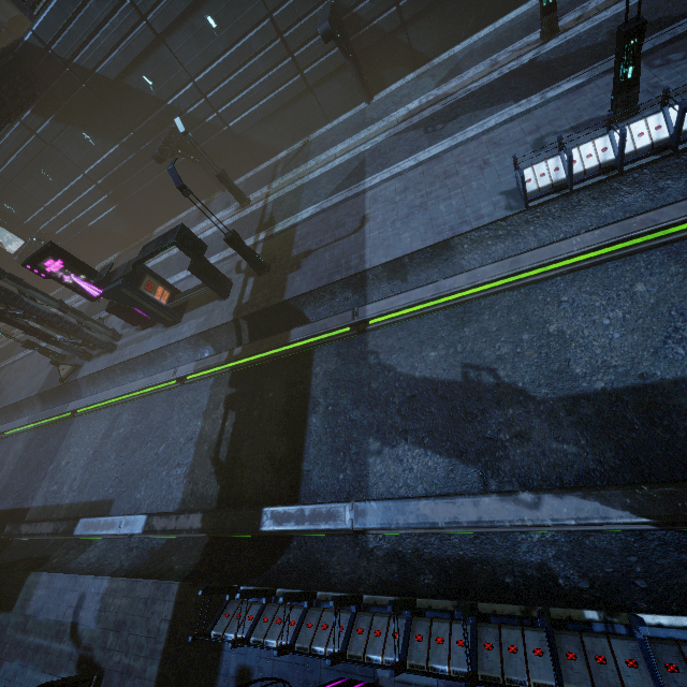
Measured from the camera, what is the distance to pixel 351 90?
68.7ft

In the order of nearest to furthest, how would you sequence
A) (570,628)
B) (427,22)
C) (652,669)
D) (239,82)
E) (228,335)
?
(652,669) < (570,628) < (228,335) < (427,22) < (239,82)

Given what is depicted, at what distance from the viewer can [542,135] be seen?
11992 millimetres

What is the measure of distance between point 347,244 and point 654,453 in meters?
11.7

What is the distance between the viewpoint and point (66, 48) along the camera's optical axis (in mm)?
19547

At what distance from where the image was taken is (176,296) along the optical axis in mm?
18469

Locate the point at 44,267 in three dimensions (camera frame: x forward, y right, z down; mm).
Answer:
(16609, -14455, -3659)

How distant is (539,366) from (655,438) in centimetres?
273

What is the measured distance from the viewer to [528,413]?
873cm

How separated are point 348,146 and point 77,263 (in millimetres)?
15105

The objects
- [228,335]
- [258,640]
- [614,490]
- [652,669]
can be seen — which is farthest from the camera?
[228,335]

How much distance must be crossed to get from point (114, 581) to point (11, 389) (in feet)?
82.1

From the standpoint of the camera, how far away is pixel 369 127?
1912cm

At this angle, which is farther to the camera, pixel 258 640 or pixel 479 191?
pixel 479 191

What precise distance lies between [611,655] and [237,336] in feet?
49.9

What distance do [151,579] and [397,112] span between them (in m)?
23.0

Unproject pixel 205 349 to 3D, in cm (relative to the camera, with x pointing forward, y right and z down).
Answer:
(1725, -693, 30)

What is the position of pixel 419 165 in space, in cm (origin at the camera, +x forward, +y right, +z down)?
(1482, 327, -766)

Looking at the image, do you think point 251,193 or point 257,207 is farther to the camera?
point 251,193

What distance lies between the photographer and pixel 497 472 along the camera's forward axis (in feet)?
27.6

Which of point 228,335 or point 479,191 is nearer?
point 479,191

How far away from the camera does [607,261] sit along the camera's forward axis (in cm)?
968

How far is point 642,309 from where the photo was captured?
8641 millimetres
